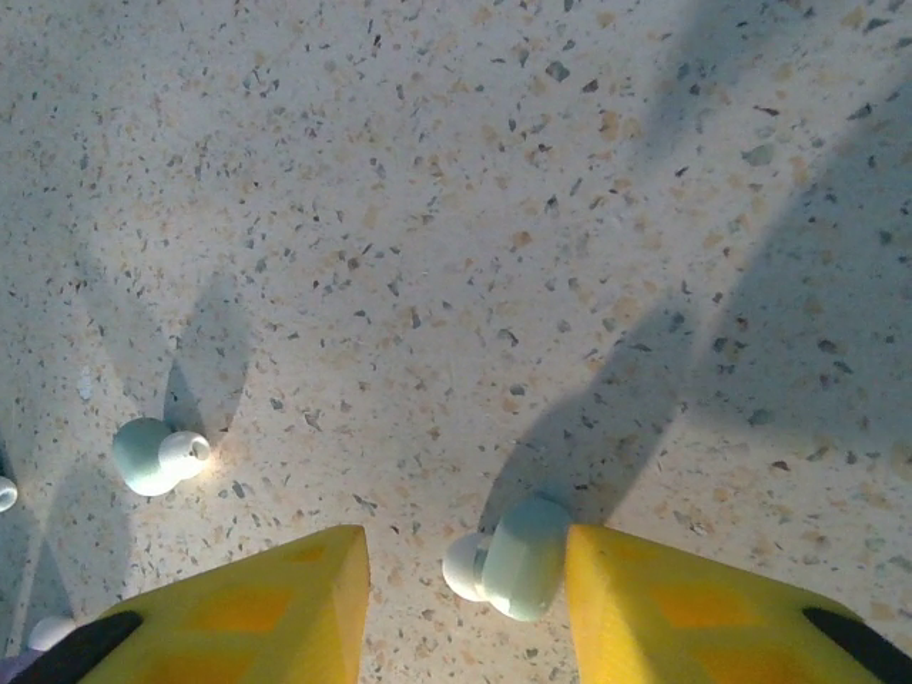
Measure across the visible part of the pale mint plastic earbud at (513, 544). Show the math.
Physical size ~ 2.2 cm
Opposite edges: (488, 603), (534, 496)
Apparent size = sqrt((534 - 488)**2 + (603 - 496)**2) = 116 px
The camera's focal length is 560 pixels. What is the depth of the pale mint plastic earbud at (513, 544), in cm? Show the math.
Depth = focal length * physical size / apparent size = 560 * 2.2 / 116 = 10.6 cm
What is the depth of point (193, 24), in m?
0.153
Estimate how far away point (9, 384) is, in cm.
19.6
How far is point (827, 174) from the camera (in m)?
0.087
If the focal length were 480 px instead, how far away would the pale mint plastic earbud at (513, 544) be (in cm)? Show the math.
Depth = focal length * physical size / apparent size = 480 * 2.2 / 116 = 9.1 cm
